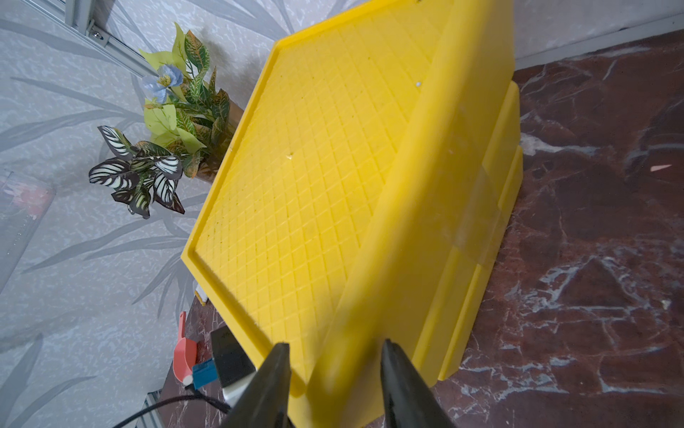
Ranking the spot at pixel (x=265, y=309) and the spot at pixel (x=388, y=264) by distance from the camera, which comes out farther?
The spot at pixel (x=265, y=309).

How far does the spot at pixel (x=594, y=51) lie from the point of view of this shot, in millimetres?
Roughly 261 mm.

Which is nearest the camera out of the spot at pixel (x=73, y=64) and the spot at pixel (x=289, y=167)?
The spot at pixel (x=289, y=167).

